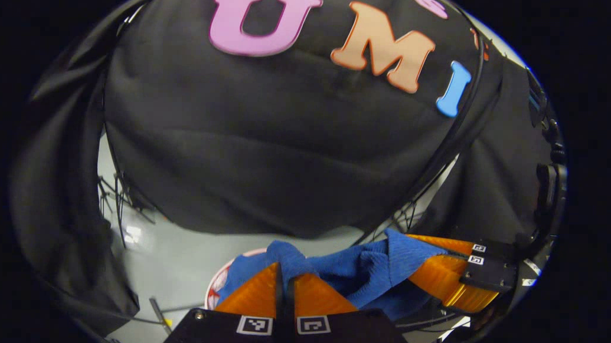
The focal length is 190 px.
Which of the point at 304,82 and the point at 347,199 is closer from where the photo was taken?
the point at 304,82

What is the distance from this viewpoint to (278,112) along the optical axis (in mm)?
499

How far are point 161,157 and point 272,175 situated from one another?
0.390 meters

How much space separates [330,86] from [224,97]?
0.293 m

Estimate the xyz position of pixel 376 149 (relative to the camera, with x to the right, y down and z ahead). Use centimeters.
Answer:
(25.3, -9.2, 63.6)

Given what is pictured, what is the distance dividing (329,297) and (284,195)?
59.4cm

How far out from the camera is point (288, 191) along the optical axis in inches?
26.11

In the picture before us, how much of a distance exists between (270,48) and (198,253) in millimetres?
870

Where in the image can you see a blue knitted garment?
[365,267]

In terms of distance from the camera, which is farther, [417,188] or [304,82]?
[417,188]

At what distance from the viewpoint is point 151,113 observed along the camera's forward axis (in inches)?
16.45

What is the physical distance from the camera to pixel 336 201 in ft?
2.464

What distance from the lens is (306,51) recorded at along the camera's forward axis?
0.407m

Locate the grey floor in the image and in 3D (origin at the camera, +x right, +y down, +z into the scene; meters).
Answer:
(173,259), at (-0.533, 0.400, 0.551)

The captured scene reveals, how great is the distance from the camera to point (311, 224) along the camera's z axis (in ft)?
2.695

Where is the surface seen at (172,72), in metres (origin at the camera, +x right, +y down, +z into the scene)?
(-0.370, -0.345, 0.374)

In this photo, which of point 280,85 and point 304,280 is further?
point 280,85

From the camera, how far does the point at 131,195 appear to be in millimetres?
549

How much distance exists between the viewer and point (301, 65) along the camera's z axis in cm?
43.0
